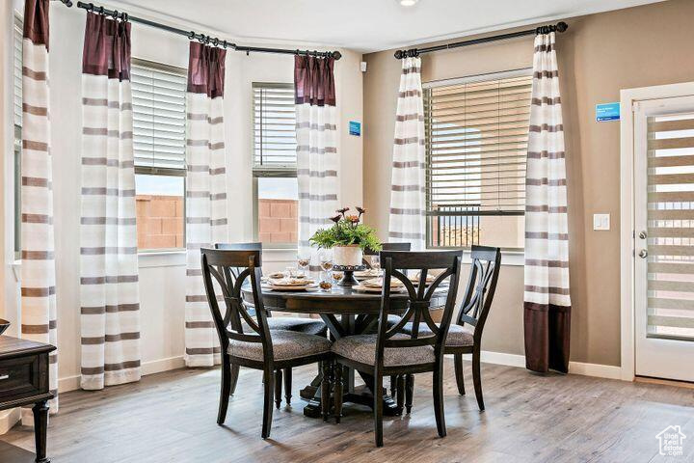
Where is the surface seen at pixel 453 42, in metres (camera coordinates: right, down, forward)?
(0.90, -1.60, 5.19)

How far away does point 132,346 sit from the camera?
14.1ft

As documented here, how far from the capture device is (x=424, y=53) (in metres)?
5.38

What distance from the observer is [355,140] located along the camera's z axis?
18.5ft

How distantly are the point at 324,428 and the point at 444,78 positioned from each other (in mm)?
3238

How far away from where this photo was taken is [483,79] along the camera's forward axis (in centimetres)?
509

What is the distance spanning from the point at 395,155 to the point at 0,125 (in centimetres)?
312

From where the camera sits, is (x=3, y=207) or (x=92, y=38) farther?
(x=92, y=38)

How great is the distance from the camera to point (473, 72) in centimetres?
512

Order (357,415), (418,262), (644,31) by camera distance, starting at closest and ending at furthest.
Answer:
(418,262)
(357,415)
(644,31)

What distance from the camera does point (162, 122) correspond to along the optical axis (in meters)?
4.72

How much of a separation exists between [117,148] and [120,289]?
0.98 metres

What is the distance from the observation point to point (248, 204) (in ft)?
17.2

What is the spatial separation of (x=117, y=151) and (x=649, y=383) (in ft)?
13.3

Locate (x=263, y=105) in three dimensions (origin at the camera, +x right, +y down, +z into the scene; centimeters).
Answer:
(-72, -109, 529)

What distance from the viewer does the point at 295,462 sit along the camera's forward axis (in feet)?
9.28

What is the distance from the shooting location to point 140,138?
4.59 metres

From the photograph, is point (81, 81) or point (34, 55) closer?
point (34, 55)

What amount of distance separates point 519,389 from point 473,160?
6.48 feet

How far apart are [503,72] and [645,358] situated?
8.00 feet

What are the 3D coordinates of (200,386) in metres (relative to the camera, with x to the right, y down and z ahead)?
(-1.01, 1.07, 4.22)

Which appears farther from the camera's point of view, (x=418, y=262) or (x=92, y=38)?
(x=92, y=38)

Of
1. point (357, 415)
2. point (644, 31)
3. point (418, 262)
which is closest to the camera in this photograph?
point (418, 262)
